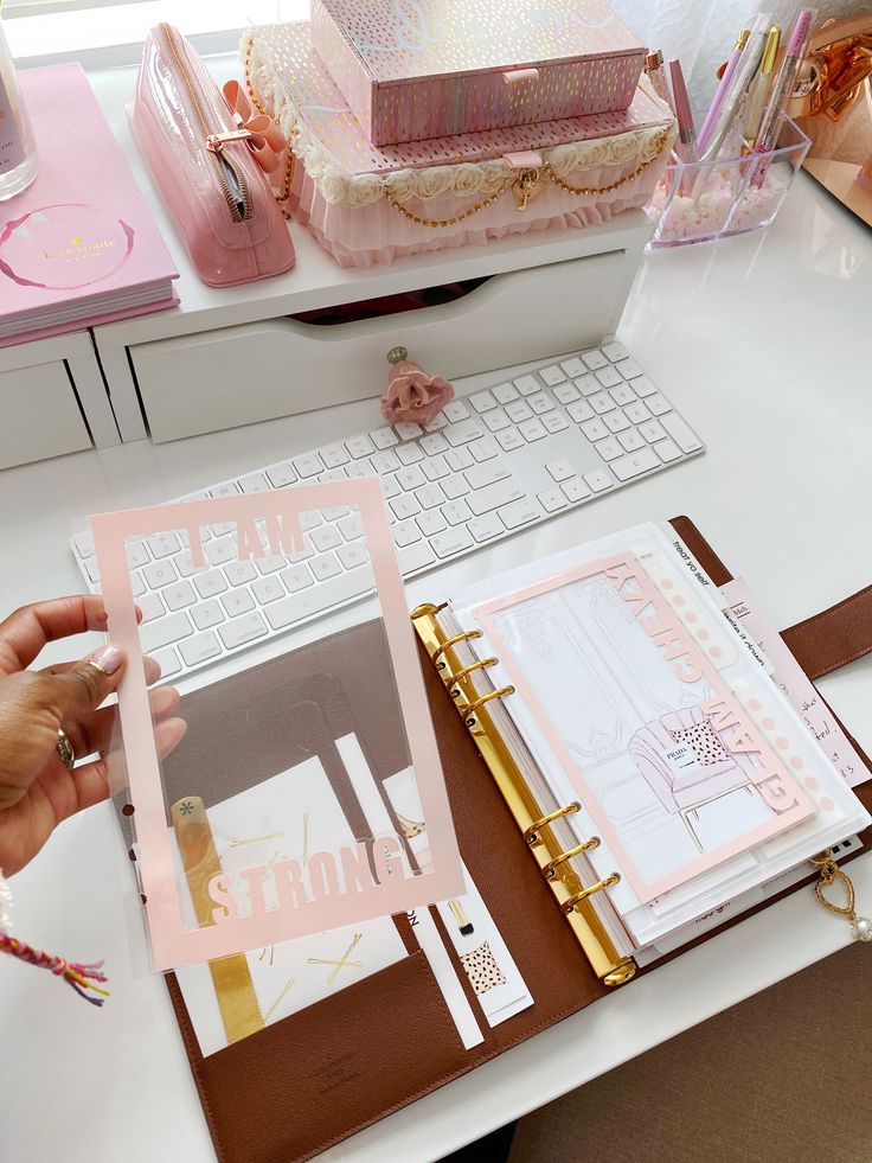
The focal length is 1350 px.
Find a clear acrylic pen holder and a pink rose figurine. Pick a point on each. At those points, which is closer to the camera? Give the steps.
Clear acrylic pen holder: pixel (725, 191), depth: about 106.3 cm
Pink rose figurine: pixel (414, 394), depth: about 91.2 cm
Comparison: 91.2 < 106.3
Answer: pink rose figurine
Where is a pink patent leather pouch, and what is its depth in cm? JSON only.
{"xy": [202, 173], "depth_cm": 84.2}
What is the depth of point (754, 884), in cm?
76.9
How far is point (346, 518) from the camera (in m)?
0.754
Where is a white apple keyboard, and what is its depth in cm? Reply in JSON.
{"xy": [423, 490], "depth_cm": 90.4}
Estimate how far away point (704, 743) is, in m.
0.802
